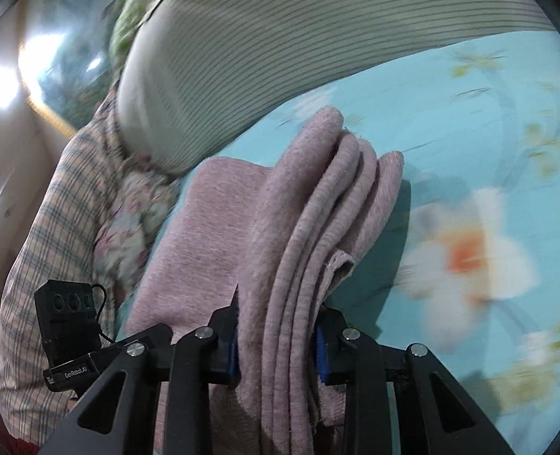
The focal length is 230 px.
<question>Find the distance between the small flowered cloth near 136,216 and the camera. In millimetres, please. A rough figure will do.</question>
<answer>I'd estimate 614 millimeters.</answer>
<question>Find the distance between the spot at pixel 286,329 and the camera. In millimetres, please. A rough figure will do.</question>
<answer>I'd estimate 81 millimeters.</answer>
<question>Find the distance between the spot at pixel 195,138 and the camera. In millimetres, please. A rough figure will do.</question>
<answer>I'd estimate 502 millimeters.</answer>
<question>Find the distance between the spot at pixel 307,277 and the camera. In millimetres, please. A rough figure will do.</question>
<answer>I'd estimate 88 millimeters.</answer>
